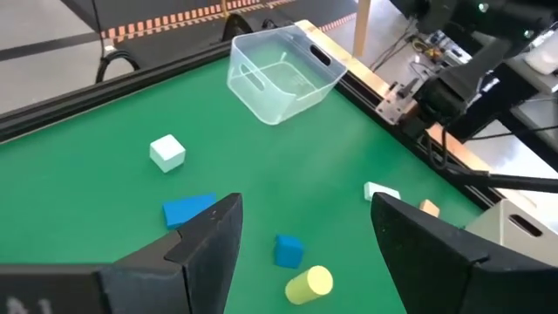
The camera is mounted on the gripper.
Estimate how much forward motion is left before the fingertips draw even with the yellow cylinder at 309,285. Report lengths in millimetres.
128 mm in the pointing direction.

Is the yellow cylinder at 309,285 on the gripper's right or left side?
My answer: right.

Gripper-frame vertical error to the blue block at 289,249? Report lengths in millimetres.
Shift 167 mm down.

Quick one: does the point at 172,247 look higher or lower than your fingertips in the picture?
In the picture, the point at 172,247 appears lower than the fingertips.

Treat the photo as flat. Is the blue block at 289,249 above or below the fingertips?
In the photo, the blue block at 289,249 is below the fingertips.

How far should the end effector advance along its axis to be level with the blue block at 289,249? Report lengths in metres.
Something like 0.190 m.

